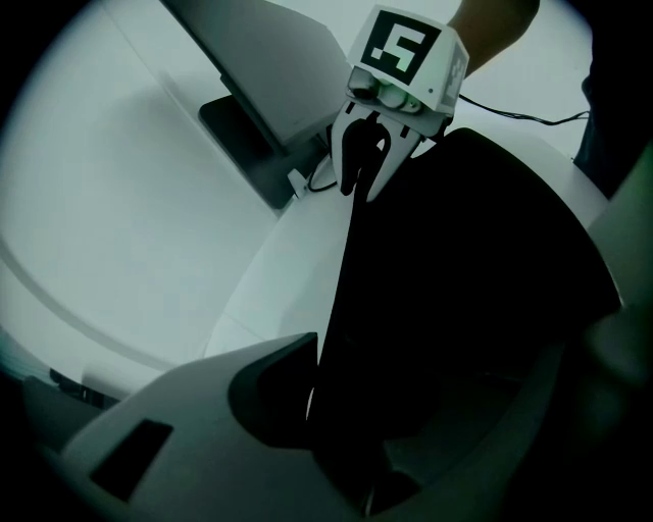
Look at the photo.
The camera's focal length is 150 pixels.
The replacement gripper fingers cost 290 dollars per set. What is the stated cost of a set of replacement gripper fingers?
A set of replacement gripper fingers costs 290 dollars.
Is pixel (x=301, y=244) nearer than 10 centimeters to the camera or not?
No.
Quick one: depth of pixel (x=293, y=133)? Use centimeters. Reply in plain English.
The scene depth at pixel (x=293, y=133) is 18.3 centimeters.
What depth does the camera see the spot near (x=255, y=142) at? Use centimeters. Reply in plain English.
The estimated depth of the spot near (x=255, y=142) from the camera is 22.0 centimeters.
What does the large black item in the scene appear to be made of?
Fabric or another flexible sheet material
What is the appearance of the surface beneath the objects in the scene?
The surface is pale, smooth and largely plain.
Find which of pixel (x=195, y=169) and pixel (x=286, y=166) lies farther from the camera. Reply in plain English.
Given pixel (x=195, y=169) and pixel (x=286, y=166), the farther one from the lens is pixel (x=286, y=166).
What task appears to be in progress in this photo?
Two grippers appear to be handling a large, black, flexible item.
